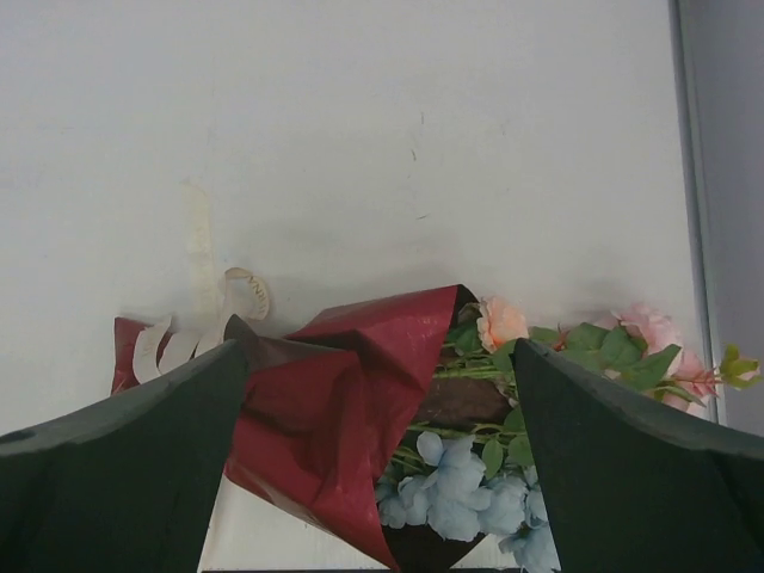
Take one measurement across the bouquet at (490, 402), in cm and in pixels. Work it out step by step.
Actual span: about 21.1 cm
Edges: (489, 533), (492, 298)
Apparent span = sqrt((492 - 489)^2 + (533 - 298)^2) = 235 px
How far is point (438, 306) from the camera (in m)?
0.415
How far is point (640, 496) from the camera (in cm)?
7.6
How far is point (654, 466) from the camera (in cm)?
7.2
